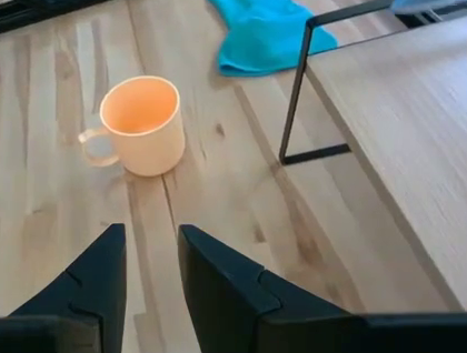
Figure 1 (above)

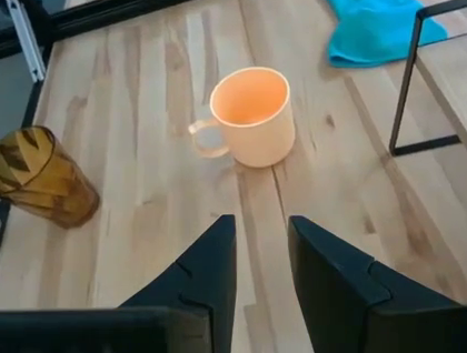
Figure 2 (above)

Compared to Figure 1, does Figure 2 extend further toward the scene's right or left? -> left
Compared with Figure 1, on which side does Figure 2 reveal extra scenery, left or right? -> left
